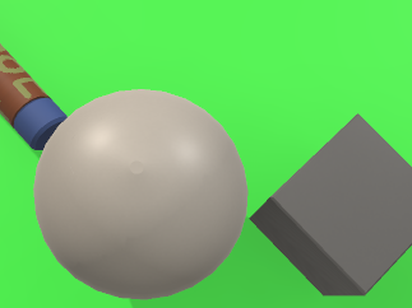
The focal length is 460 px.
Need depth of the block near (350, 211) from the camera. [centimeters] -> approx. 12.3 cm
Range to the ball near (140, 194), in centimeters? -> approx. 10.0 cm
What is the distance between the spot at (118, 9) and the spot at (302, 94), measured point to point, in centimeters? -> approx. 7.3 cm
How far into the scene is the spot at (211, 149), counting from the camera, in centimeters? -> approx. 11.0 cm
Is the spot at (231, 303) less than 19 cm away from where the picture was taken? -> yes
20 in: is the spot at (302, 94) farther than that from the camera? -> no
